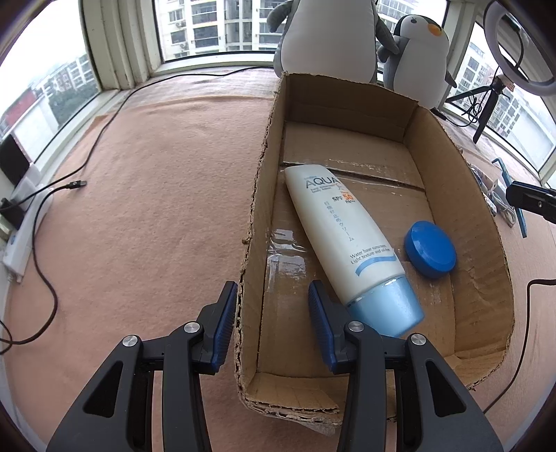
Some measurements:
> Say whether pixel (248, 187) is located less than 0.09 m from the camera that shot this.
no
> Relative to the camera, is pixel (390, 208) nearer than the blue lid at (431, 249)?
no
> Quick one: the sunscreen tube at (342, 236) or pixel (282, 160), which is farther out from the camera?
pixel (282, 160)
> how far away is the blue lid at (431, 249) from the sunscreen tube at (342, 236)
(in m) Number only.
0.081
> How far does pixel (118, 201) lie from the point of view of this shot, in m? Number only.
0.163
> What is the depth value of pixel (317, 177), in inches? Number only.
5.9
